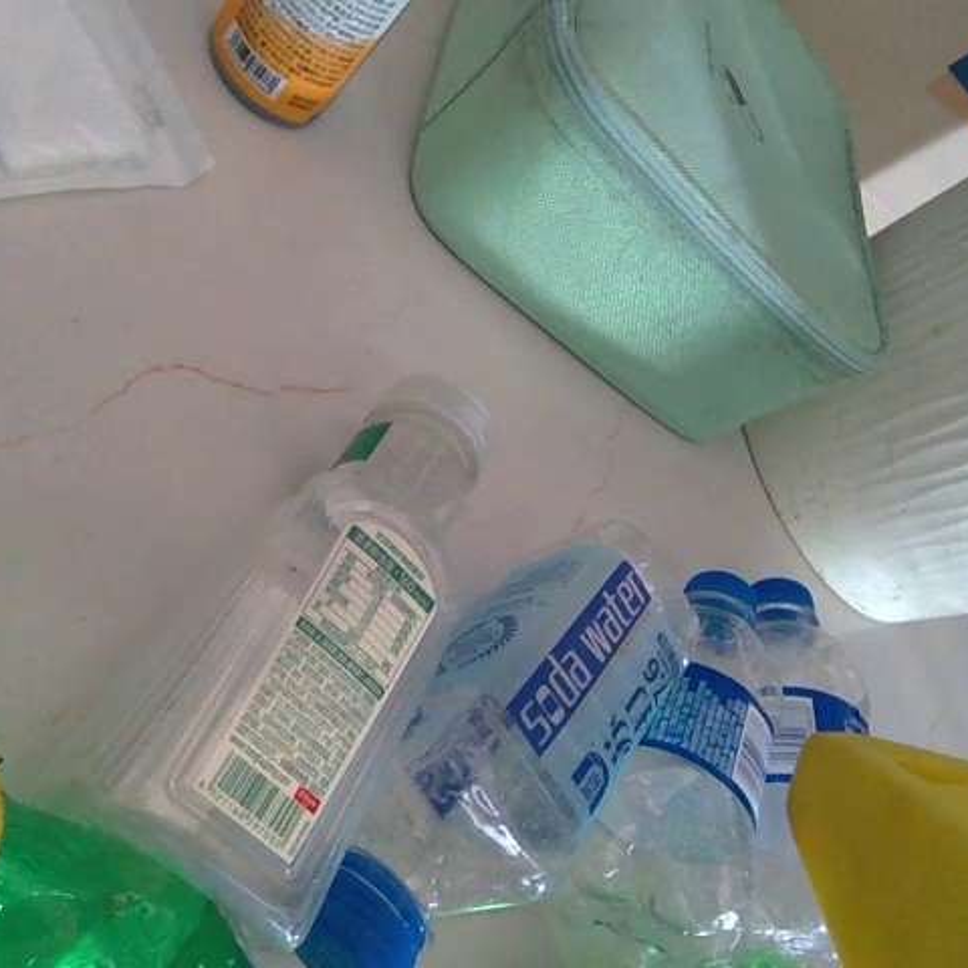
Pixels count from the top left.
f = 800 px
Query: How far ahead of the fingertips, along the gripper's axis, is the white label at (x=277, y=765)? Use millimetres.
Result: about 47 mm
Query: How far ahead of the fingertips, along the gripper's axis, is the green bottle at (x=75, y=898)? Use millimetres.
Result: about 21 mm
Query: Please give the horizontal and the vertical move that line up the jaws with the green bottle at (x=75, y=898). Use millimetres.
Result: 54 mm left, 51 mm down
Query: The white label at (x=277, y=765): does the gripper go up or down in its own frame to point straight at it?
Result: down
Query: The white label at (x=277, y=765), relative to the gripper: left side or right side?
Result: left
